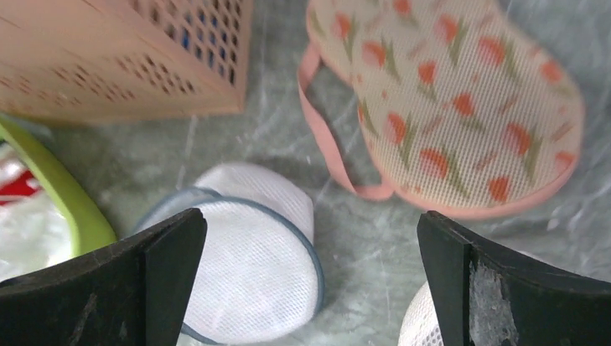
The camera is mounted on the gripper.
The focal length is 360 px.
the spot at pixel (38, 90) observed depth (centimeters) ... 41.9
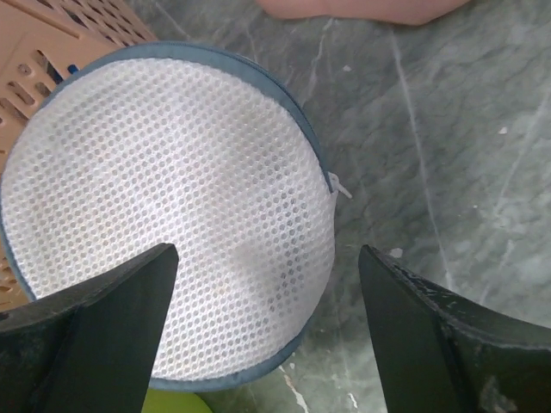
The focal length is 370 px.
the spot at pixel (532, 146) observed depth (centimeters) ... 21.3
